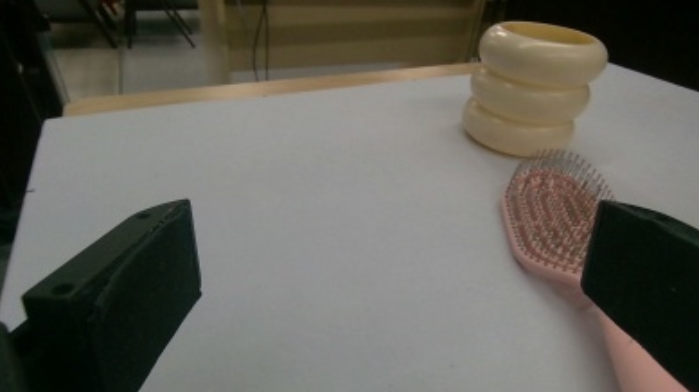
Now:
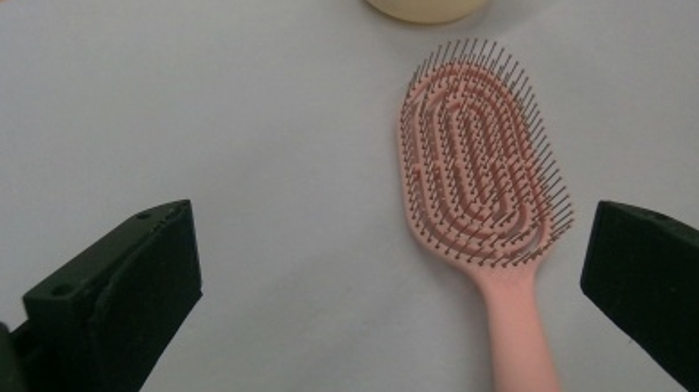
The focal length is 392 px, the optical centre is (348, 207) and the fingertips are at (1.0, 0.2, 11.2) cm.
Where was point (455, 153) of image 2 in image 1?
[551, 218]
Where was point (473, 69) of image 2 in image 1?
[558, 174]
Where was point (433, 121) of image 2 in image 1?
[532, 199]
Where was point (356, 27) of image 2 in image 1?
[466, 149]
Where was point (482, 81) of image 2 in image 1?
[566, 182]
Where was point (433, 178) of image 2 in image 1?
[535, 230]
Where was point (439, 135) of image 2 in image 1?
[536, 207]
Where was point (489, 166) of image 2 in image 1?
[578, 229]
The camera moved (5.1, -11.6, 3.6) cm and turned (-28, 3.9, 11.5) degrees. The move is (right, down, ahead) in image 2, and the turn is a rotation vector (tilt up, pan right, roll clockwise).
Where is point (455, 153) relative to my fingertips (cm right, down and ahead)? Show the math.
In image 1: (551, 218)
Lens distortion: small
Corrected for the turn = (551, 218) rotated by (28, -3.9, -11.5) degrees = (521, -28)
Shift in y = -28 − 153 = -181 px
Pixels from centre = -28 − 207 = -235 px
Depth = (focal length × move down − pixels from centre × move ahead) ÷ shift = (392 × (-11.6) − (-235) × 3.6) ÷ (-181) = (-4547.2 − (-846)) ÷ (-181) = -3701.2 ÷ (-181) = 20.4 cm
Right of the camera = (x − centre x) × depth ÷ focal length = (455 − 348) × 20.4 ÷ 392 = 5.6 cm
Down from the camera = (y − centre y) × depth ÷ focal length = (153 − 207) × 20.4 ÷ 392 = -2.8 cm
Offset = (right, down, depth) − fingertips = (5.6, -2.8, 20.4) − (1.0, 0.2, 11.2) = (4.6, -3.0, 9.2) cm
If I closed now, would that point be between the fingertips? no
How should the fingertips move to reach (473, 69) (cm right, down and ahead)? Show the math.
In image 1: (558, 174)
Lens distortion: small
Corrected for the turn = (558, 174) rotated by (28, -3.9, -11.5) degrees = (531, -89)
Shift in y = -89 − 69 = -158 px
Pixels from centre = -89 − 207 = -296 px
Depth = (focal length × move down − pixels from centre × move ahead) ÷ shift = (392 × (-11.6) − (-296) × 3.6) ÷ (-158) = (-4547.2 − (-1065.6)) ÷ (-158) = -3481.6 ÷ (-158) = 22.0 cm
Right of the camera = (x − centre x) × depth ÷ focal length = (473 − 348) × 22.0 ÷ 392 = 7.0 cm
Down from the camera = (y − centre y) × depth ÷ focal length = (69 − 207) × 22.0 ÷ 392 = -7.7 cm
Offset = (right, down, depth) − fingertips = (7.0, -7.7, 22.0) − (1.0, 0.2, 11.2) = (6.0, -7.9, 10.8) cm
If I closed now, would that point be between the fingertips? no
